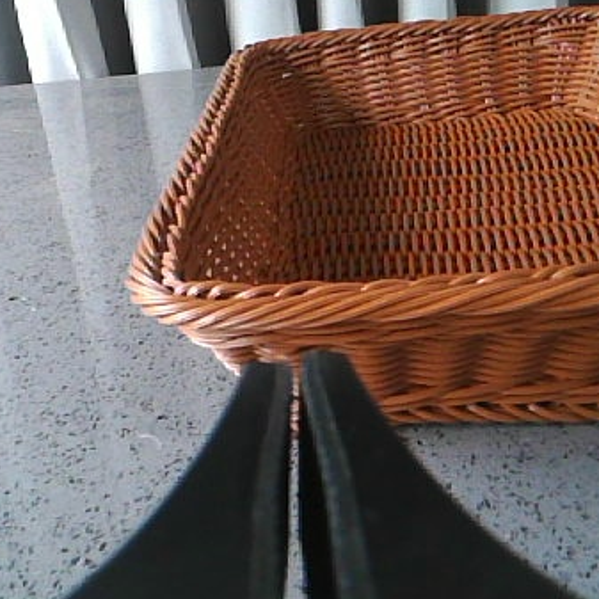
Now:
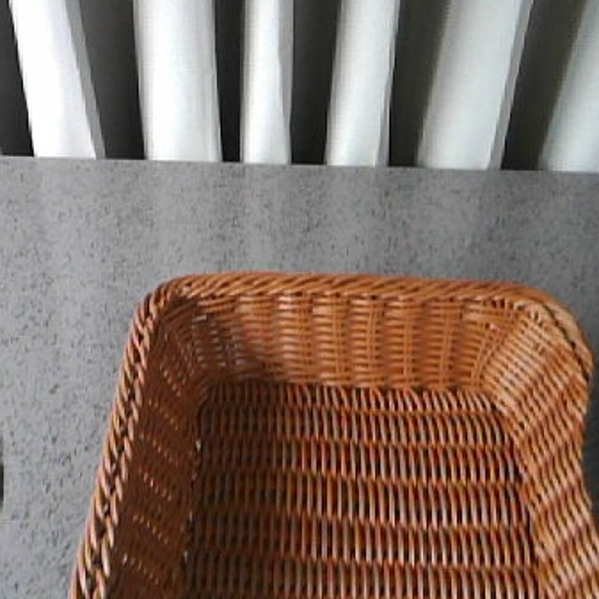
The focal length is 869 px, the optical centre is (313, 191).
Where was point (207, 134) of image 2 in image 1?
[288, 32]
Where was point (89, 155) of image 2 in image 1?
[186, 66]
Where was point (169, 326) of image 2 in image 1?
[260, 71]
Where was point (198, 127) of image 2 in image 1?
[280, 25]
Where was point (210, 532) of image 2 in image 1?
[313, 197]
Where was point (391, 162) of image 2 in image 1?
hidden
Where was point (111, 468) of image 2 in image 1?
[215, 110]
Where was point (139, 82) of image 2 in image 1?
out of view
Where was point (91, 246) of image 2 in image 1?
[192, 105]
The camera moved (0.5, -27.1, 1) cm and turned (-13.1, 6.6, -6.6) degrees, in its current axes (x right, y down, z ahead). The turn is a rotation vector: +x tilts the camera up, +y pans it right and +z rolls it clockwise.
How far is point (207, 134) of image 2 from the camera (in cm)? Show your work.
Same point in image 1: (288, 32)
Lens distortion: small
Corrected for the turn = (288, 32) rotated by (13.1, -6.6, 6.6) degrees = (213, -197)
Disparity in y = -197 - 134 = -331 px
Pixels from centre = -197 - 191 = -388 px
Depth = (focal length × move down - pixels from centre × move ahead) / disparity = (869 × (-27.1) - (-388) × 1) / (-331) = (-23549.9 - (-388)) / (-331) = -23161.9 / (-331) = 70.0 cm
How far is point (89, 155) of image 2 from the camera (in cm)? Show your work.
Same point in image 1: (186, 66)
Lens distortion: small
Corrected for the turn = (186, 66) rotated by (13.1, -6.6, 6.6) degrees = (98, -175)
Disparity in y = -175 - 155 = -330 px
Pixels from centre = -175 - 191 = -366 px
Depth = (focal length × move down - pixels from centre × move ahead) / disparity = (869 × (-27.1) - (-366) × 1) / (-330) = (-23549.9 - (-366)) / (-330) = -23183.9 / (-330) = 70.3 cm
